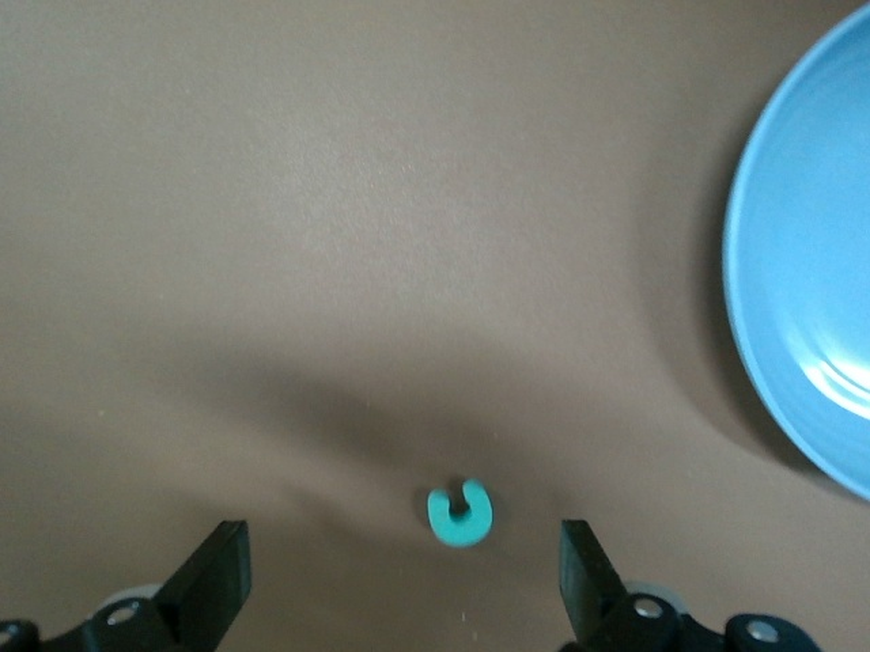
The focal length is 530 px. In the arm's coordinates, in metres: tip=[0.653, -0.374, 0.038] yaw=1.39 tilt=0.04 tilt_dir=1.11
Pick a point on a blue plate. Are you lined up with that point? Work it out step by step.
Blue plate: at (798, 207)
Going straight down, the gripper lands at: (408, 477)
Error right in the image ≈ 0.156 m
Error up in the image ≈ 0.104 m
Image right, in the arm's axes = (cos(yaw), sin(yaw)) = (cos(1.39), sin(1.39)) = (0.180, 0.984)
Image up, in the arm's axes = (-sin(yaw), cos(yaw)) = (-0.984, 0.180)
Move = error right · image right + error up · image up = 0.156 · (0.180, 0.984) + 0.104 · (-0.984, 0.180) = (-0.074, 0.172) m
New position = tip + move = (0.653, -0.374) + (-0.074, 0.172) = (0.579, -0.202) m
Length of the move = √((-0.074)² + 0.172²) = 0.187 m
Lined up (within 0.02 m)? 0.187 ≥ 0.02, so no
